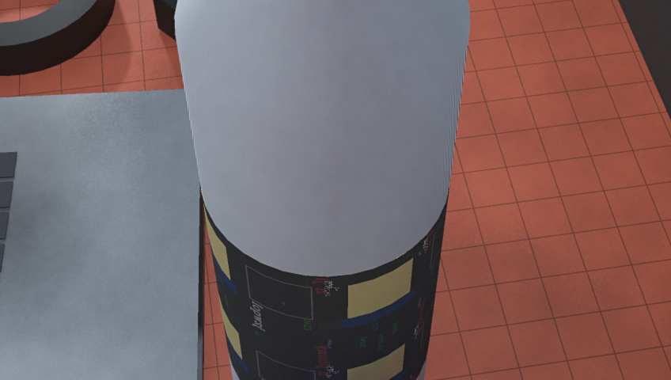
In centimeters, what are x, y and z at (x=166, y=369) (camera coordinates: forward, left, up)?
(51.0, 7.6, -8.1)

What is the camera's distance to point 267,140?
0.319 metres

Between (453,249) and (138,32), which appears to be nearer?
(453,249)

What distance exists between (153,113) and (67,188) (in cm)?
6.3

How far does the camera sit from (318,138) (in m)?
0.314

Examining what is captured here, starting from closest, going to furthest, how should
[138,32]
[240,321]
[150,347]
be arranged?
[240,321], [150,347], [138,32]

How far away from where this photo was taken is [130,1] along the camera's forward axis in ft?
2.195

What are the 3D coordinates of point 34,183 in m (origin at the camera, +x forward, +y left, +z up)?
(0.573, 0.153, 0.003)

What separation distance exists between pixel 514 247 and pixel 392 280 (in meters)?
0.192

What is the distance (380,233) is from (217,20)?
3.56 inches

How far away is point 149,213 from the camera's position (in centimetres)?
56.2

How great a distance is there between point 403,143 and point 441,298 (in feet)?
0.761

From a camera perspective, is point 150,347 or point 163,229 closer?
point 150,347

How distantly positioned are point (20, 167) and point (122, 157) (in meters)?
0.052

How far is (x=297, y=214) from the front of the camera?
34.5 centimetres

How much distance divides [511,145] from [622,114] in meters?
0.066

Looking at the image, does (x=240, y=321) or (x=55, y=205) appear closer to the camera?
(x=240, y=321)

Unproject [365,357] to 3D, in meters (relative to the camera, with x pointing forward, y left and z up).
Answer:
(0.423, -0.011, -0.063)

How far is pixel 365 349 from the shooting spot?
16.45 inches

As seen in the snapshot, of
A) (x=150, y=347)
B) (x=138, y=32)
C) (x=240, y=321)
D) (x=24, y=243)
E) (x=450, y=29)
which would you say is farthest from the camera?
(x=138, y=32)

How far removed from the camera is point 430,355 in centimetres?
52.9

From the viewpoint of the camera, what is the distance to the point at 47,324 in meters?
0.524

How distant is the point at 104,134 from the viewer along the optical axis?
59.1cm
